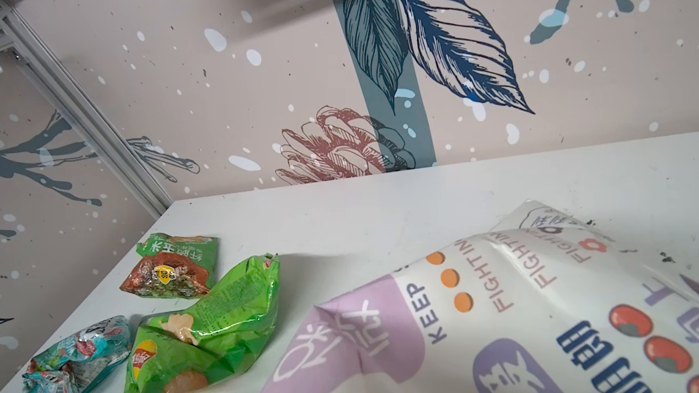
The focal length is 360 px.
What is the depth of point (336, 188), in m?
0.601
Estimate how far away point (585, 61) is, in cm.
42.3
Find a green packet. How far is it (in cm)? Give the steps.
Pixel: (196, 347)
Opposite edges: (187, 308), (229, 377)
Span in the image = sqrt((229 - 187)**2 + (377 - 308)**2) = 81 px
Physical span ~ 8.1 cm
Depth = focal length * physical span / span in the image = 360 * 8.1 / 81 = 36.0 cm
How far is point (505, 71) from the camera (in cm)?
45.5
